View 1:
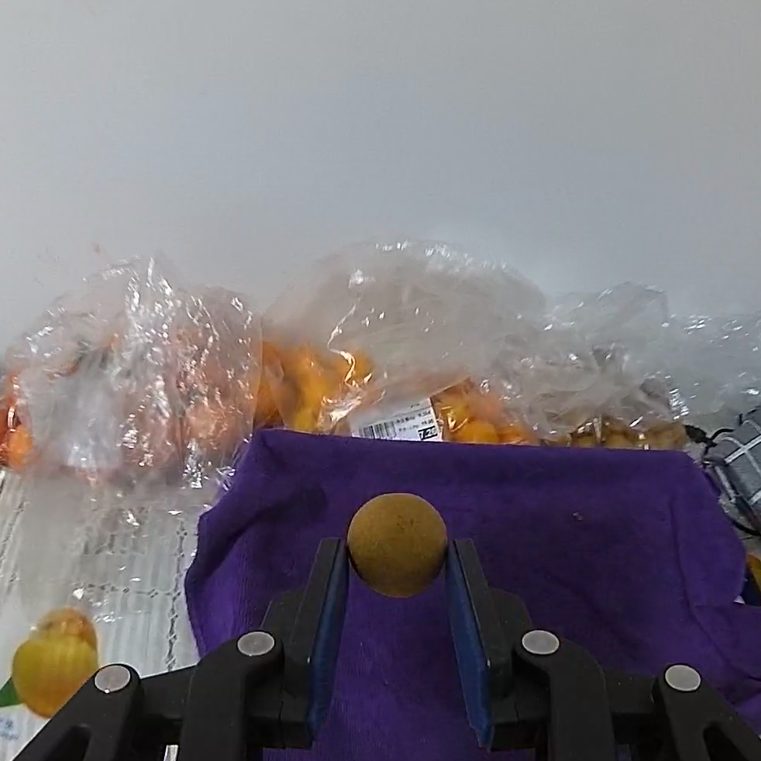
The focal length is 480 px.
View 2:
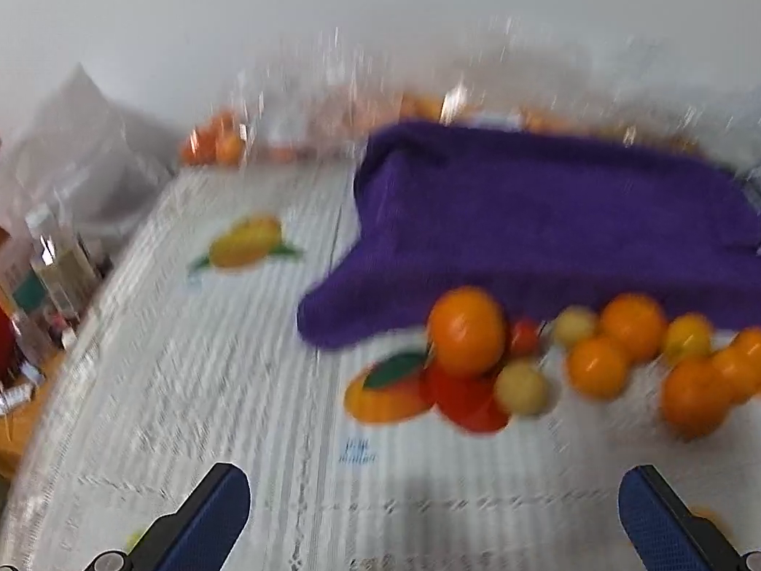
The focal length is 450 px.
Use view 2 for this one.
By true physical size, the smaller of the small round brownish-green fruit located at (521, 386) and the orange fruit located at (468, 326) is the small round brownish-green fruit.
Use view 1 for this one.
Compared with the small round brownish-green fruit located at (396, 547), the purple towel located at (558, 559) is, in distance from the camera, farther.
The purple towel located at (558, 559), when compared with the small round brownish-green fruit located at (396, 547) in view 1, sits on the right.
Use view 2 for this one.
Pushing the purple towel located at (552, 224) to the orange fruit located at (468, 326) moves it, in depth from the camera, closer
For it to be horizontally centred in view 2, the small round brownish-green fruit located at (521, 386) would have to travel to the left.
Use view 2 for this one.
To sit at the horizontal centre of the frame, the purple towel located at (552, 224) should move left.
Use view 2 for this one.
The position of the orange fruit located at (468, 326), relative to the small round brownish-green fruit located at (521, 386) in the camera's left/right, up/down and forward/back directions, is 2.4 cm to the left, 2.8 cm up and 0.5 cm forward.
